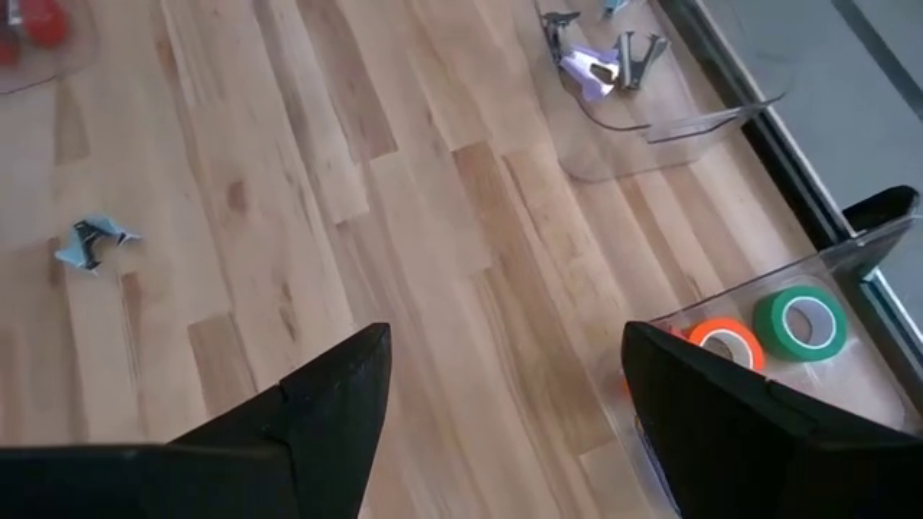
In the image from the wrist camera, what shift lines the gripper up on the orange roll at [729, 339]? Answer in centimeters.

right by 20, down by 14

how far ahead of the gripper tips is the green roll at [804, 320] along its axis
Answer in centimeters.

24

Which side would I find the green roll at [804, 320] on relative to my fingers, left or right?

right

What's the approach-axis offset to the orange roll at [729, 339] from the fingertips? Answer in centimeters.

23

